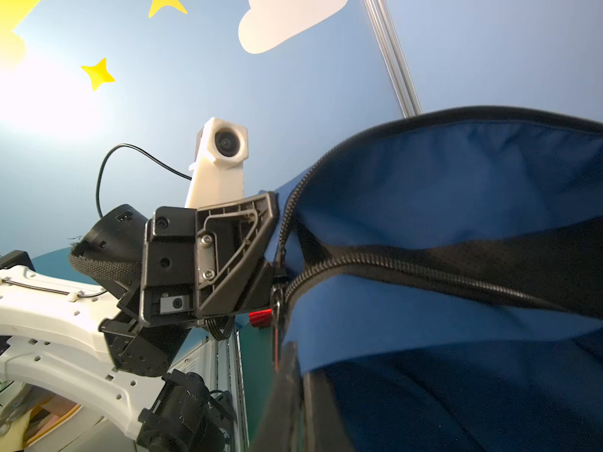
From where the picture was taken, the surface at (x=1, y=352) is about 30 cm away.
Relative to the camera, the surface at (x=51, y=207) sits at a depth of 53 cm.
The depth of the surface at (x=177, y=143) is 58 cm.
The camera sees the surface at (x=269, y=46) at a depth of 58 cm.
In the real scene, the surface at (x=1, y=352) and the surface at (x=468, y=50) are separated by 91 cm, point to point.
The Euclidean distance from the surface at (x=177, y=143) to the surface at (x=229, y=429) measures 54 cm.
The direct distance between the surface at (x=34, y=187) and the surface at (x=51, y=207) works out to 5 cm.
